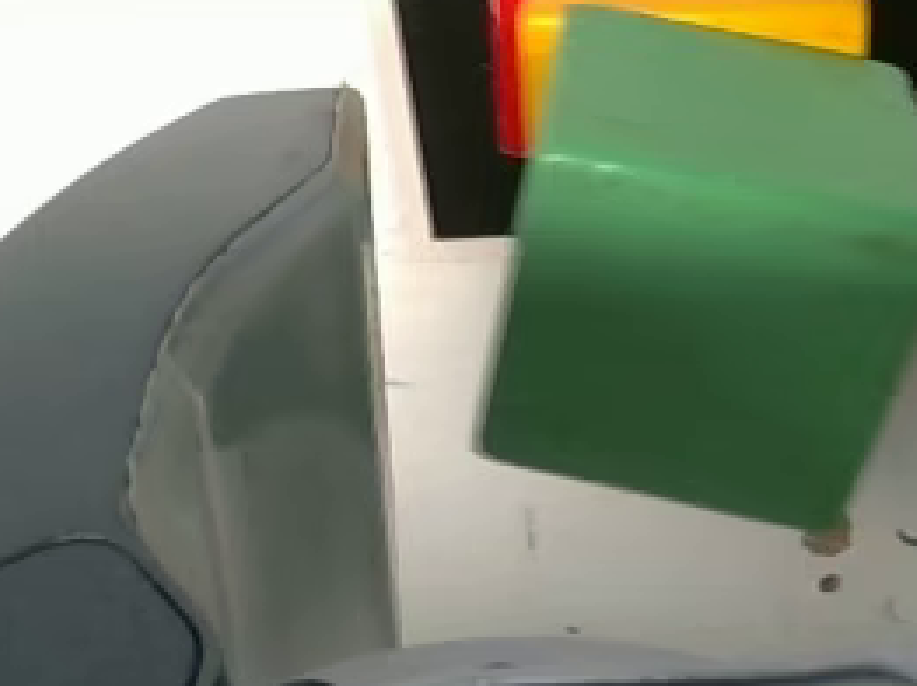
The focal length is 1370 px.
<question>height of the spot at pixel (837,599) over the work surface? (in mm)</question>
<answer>0</answer>
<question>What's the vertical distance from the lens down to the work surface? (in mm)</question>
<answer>237</answer>
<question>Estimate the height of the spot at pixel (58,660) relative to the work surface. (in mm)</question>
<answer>192</answer>
